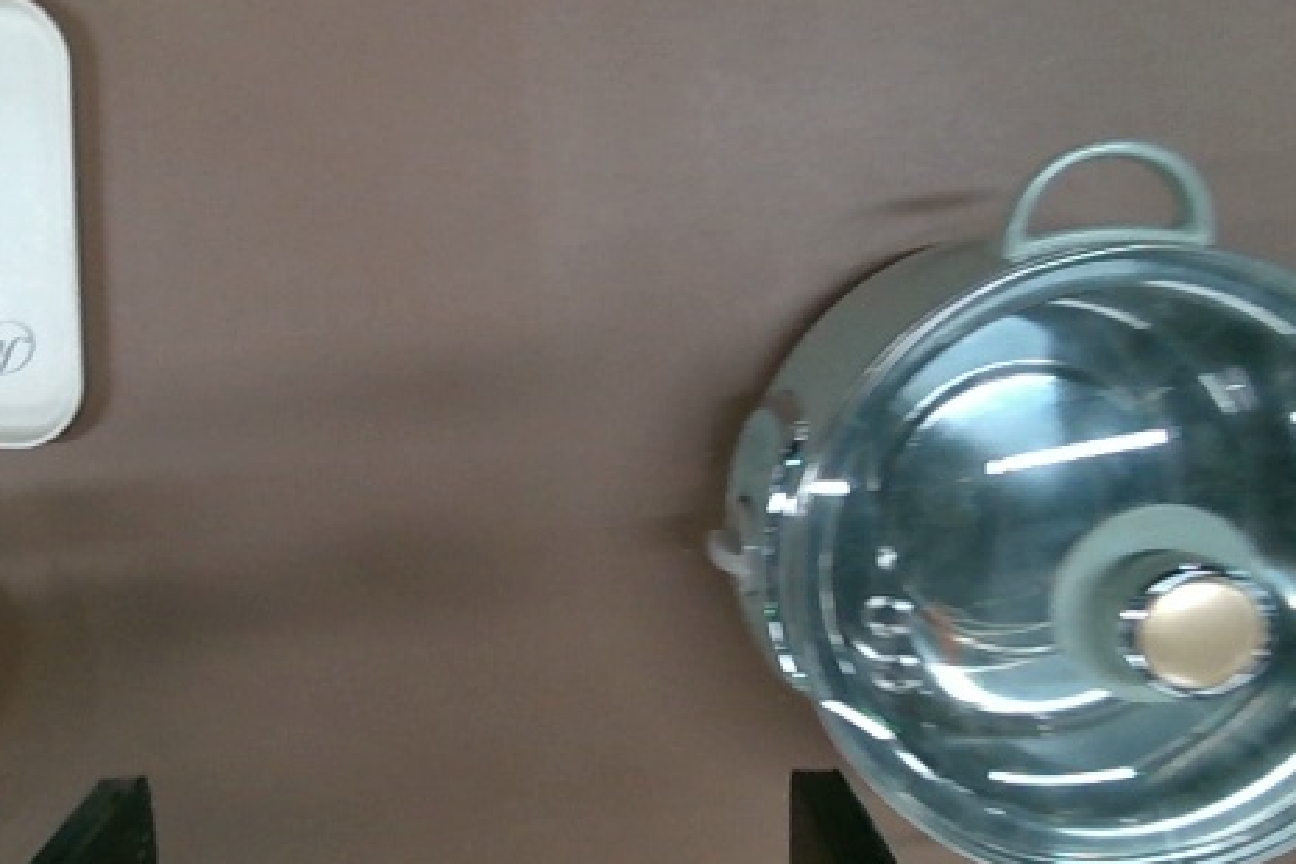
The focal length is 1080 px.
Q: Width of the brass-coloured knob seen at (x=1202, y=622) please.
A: about 4.3 cm
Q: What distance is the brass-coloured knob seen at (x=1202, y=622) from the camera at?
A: about 33.7 cm
